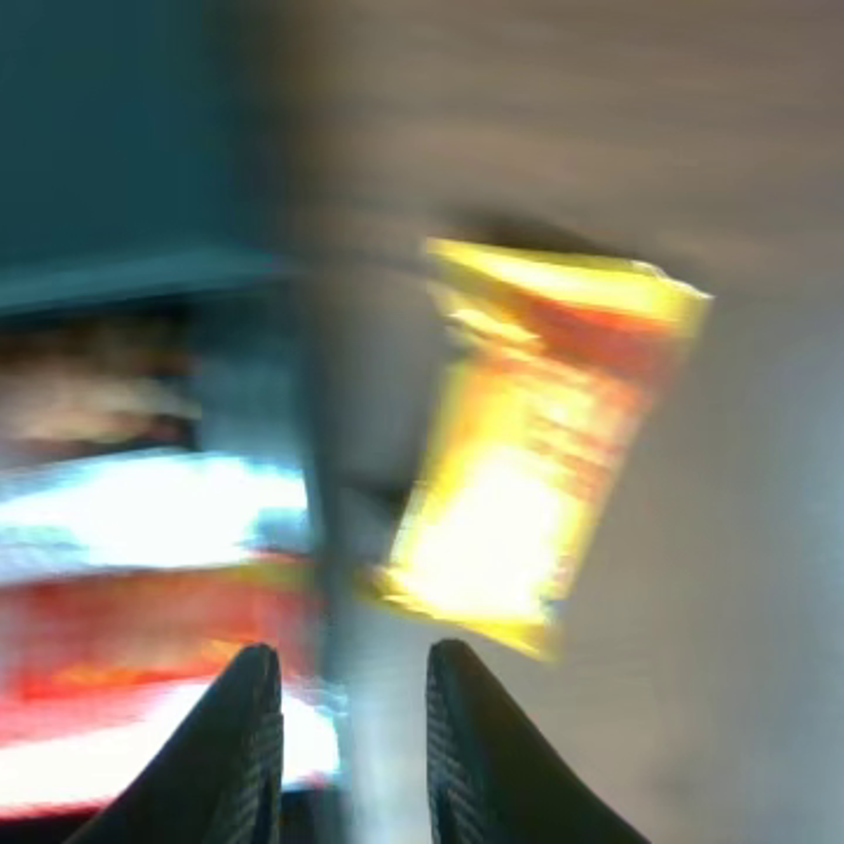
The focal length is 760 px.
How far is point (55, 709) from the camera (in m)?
0.18
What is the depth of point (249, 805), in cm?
7.9
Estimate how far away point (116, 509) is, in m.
0.16
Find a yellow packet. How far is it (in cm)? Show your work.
Location: (577, 324)
Endpoints: (441, 616), (576, 254)
Apparent size = sqrt((576 - 441)^2 + (616 - 254)^2) = 386 px
Actual size: about 11.1 cm
Distance from the camera = focal length * actual size / apparent size = 760 * 11.1 / 386 = 21.9 cm
